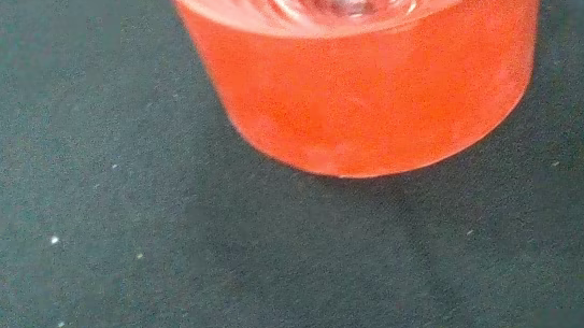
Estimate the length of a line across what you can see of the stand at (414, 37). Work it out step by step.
Actual size ≈ 8.6 cm
Endpoints: (193, 38), (535, 37)
Size in pixels = √((535 − 193)² + (38 − 37)²) = 342 px
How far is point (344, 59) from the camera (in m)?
0.137
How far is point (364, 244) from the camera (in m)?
0.158
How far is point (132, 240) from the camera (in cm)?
17.0
